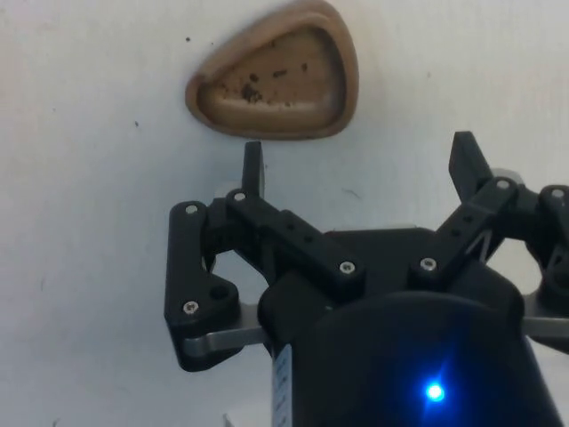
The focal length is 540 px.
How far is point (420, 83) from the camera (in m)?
0.324
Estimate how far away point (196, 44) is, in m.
0.298
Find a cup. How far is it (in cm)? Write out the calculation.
Pixel: (276, 83)
Opposite edges: (196, 70), (357, 70)
Apparent span = 357 - 196 = 161 px
Real span ≈ 8.9 cm
Depth = focal length × real span / apparent span = 540 × 8.9 / 161 = 29.9 cm
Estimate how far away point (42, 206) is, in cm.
35.4
